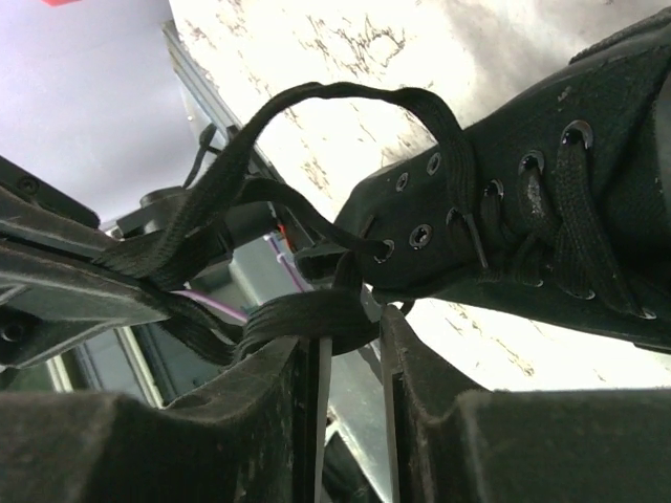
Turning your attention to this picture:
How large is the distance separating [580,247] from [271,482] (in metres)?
0.085

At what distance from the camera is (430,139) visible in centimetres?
22.0

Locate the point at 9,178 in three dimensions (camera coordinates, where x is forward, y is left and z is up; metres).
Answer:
(0.162, 0.110, 0.025)

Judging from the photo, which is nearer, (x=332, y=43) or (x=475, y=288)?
(x=475, y=288)

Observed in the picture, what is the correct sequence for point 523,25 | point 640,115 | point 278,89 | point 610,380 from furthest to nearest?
point 278,89, point 610,380, point 523,25, point 640,115

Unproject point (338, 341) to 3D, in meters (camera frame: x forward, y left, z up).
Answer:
(0.129, -0.001, -0.025)

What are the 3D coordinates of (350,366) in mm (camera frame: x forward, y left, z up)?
(563, -20, -142)

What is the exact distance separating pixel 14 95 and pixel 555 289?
2.177 feet

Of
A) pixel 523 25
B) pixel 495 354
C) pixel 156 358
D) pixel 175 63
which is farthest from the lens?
pixel 156 358

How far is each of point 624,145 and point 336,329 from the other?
8.2 cm

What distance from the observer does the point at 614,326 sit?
12.4 cm

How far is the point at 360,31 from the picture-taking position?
9.08 inches

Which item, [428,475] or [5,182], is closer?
[428,475]

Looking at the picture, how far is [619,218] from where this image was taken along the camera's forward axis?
9.5cm

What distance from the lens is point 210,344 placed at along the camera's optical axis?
134 millimetres

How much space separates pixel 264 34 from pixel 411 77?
0.558 ft

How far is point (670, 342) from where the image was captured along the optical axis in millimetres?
110

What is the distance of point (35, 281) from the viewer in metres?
0.111

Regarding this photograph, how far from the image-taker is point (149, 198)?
0.448 metres

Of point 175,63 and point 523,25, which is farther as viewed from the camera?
point 175,63

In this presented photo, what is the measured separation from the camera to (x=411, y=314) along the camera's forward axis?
33.4 cm

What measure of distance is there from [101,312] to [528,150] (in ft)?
0.398

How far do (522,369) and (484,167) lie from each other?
14.9cm
